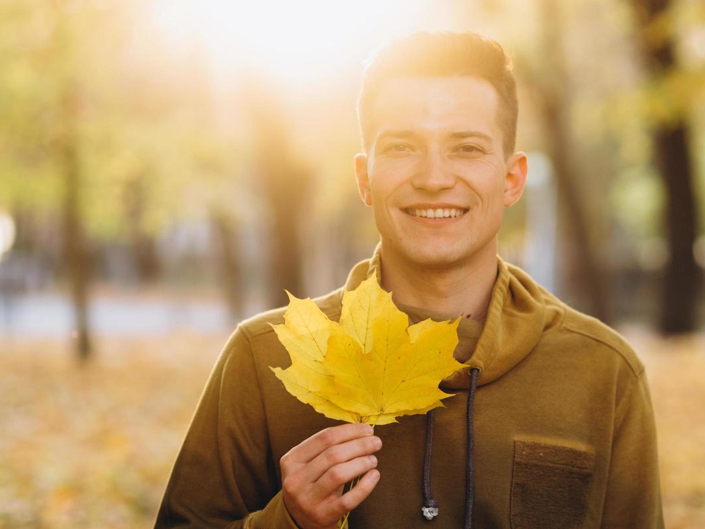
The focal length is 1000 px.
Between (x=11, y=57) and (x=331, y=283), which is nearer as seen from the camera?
(x=11, y=57)

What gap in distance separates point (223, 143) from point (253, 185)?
14.4 ft

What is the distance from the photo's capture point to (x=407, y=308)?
2.31m

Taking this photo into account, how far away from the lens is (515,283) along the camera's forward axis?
241 cm

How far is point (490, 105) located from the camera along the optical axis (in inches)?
89.6

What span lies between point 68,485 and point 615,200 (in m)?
29.1

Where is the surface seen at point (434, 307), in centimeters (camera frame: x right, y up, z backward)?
(19, -10, -233)

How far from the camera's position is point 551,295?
2567 millimetres

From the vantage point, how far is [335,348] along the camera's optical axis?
187 cm

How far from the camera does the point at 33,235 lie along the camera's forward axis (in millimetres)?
49930

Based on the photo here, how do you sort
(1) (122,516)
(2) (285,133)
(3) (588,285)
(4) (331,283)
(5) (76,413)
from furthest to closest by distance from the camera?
1. (4) (331,283)
2. (3) (588,285)
3. (2) (285,133)
4. (5) (76,413)
5. (1) (122,516)

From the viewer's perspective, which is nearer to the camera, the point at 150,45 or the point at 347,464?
the point at 347,464

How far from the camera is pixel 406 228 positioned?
224 cm

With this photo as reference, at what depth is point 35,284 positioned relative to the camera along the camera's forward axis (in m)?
39.0

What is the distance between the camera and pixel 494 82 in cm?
228

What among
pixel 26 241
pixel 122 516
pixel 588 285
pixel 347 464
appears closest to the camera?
pixel 347 464

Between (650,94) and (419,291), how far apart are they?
9.30m

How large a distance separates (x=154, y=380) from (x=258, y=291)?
31.5m

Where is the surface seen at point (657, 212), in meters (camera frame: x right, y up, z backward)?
(10.92, 1.88, -35.49)

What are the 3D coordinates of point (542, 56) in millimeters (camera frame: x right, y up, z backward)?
(3385, 3709, -17824)

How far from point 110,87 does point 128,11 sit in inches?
95.9

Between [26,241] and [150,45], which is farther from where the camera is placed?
[26,241]

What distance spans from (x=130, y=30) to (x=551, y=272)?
47.3 feet
